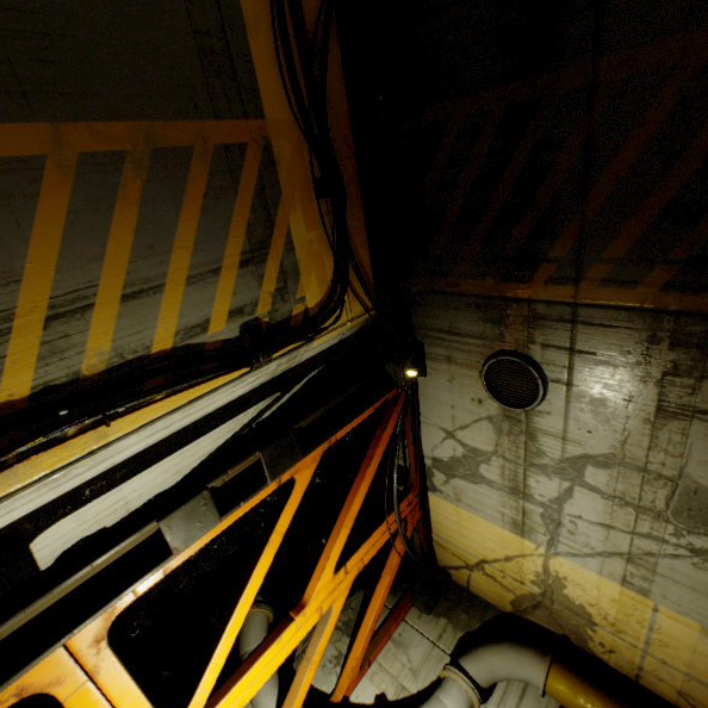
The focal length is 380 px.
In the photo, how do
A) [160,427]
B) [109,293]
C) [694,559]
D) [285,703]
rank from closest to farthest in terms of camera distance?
[109,293] < [160,427] < [694,559] < [285,703]

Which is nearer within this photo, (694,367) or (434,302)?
(694,367)

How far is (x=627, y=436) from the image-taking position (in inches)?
161

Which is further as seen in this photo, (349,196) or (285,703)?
(285,703)

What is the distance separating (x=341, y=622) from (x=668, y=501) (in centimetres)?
594

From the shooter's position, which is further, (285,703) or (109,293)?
(285,703)

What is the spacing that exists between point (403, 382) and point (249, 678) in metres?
3.98

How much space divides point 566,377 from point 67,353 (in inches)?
184

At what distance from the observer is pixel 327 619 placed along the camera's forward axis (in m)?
5.46

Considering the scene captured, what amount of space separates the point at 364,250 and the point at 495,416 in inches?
112

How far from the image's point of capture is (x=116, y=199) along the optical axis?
269 centimetres

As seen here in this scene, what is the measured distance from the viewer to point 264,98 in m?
3.32

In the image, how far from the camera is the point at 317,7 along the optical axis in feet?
11.6

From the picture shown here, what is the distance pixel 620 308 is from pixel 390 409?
319 cm

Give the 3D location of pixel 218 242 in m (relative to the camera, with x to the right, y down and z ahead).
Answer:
(-1.14, -0.95, 3.26)

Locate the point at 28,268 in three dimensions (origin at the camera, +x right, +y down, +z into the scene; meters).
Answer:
(-2.02, -0.53, 2.42)

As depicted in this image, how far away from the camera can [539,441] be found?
4.89 metres

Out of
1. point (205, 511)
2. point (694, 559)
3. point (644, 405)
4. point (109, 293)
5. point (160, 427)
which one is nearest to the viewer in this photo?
point (109, 293)

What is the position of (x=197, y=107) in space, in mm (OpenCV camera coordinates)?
(-1199, -1893, 2947)

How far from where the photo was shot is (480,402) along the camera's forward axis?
17.3 feet

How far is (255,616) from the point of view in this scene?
649 centimetres

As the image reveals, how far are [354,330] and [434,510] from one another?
403 cm

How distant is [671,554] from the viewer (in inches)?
170
